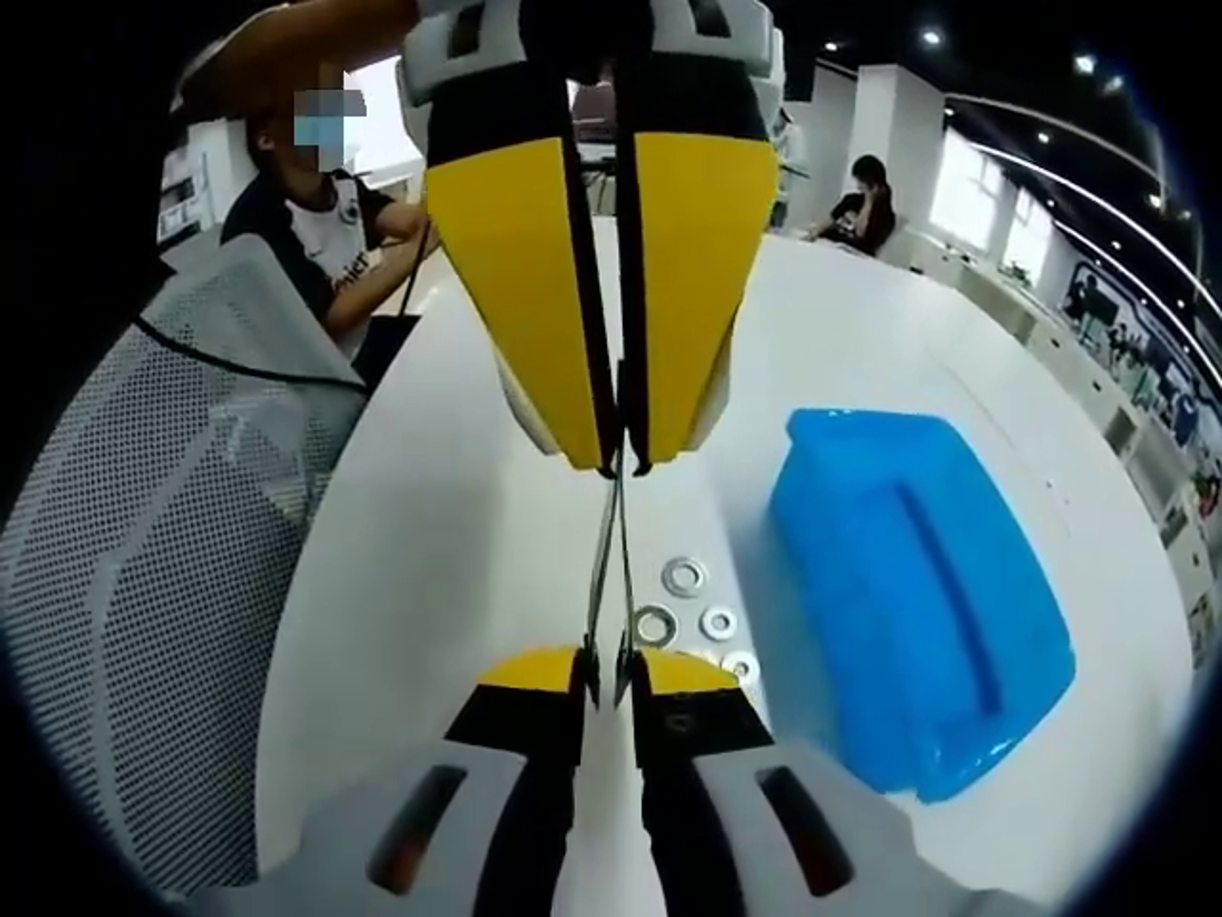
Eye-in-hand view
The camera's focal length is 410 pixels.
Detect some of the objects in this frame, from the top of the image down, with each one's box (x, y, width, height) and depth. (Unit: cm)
metal washer: [661, 556, 47, 42]; 16.8 cm
metal washer: [634, 604, 46, 46]; 15.5 cm
metal washer: [699, 606, 38, 36]; 15.2 cm
metal washer: [722, 651, 38, 37]; 13.9 cm

